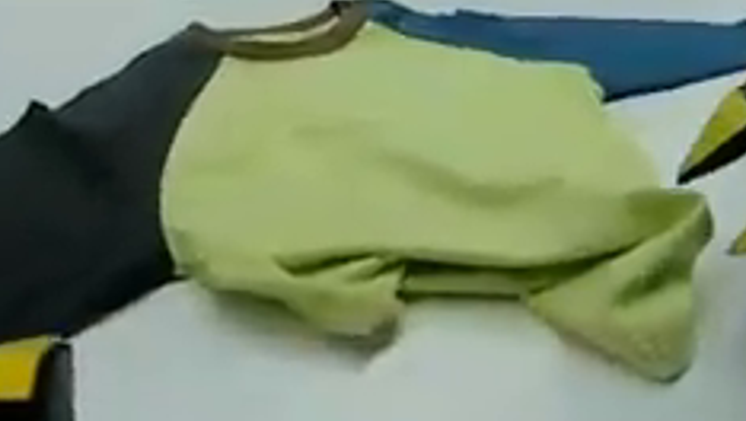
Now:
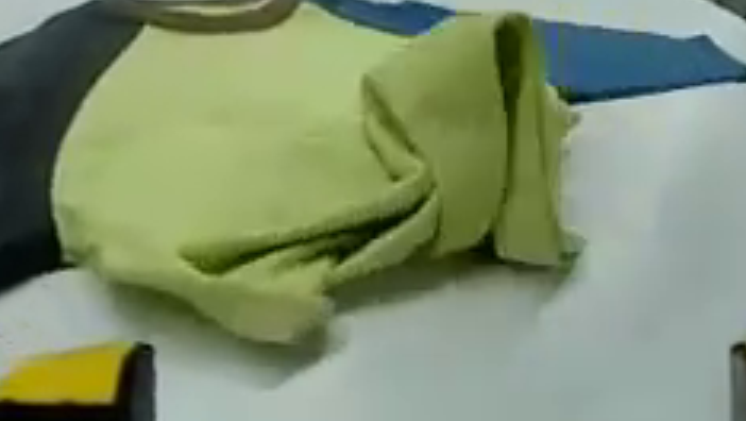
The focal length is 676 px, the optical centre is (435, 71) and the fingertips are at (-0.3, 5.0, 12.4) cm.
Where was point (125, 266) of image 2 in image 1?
[231, 276]
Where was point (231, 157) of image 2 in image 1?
[317, 172]
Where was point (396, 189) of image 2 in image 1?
[469, 192]
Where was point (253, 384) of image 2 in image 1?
[345, 370]
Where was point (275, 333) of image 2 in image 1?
[357, 326]
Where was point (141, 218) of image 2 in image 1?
[242, 233]
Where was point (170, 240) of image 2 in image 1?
[267, 250]
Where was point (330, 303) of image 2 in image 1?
[411, 299]
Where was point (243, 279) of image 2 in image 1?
[331, 280]
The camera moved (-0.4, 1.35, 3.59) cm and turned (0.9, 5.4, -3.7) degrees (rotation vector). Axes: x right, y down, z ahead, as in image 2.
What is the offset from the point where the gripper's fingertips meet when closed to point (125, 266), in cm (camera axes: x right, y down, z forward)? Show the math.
Match in image 1: (231, 276)
Lens distortion: too large to triangulate
Depth ~ 20.1 cm
Right of the camera ~ -10.3 cm
Down from the camera ~ 6.5 cm
Offset = (right, down, depth) - fingertips = (-10.3, 6.5, 20.1) - (-0.3, 5.0, 12.4) = (-10.0, 1.5, 7.7) cm
Would the fingertips close on that exact spot? no
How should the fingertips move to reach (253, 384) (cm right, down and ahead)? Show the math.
Match in image 1: (345, 370)
Lens distortion: too large to triangulate
Depth ~ 19.1 cm
Right of the camera ~ -5.7 cm
Down from the camera ~ 9.9 cm
Offset = (right, down, depth) - fingertips = (-5.7, 9.9, 19.1) - (-0.3, 5.0, 12.4) = (-5.4, 4.9, 6.7) cm
Would the fingertips close on that exact spot? no
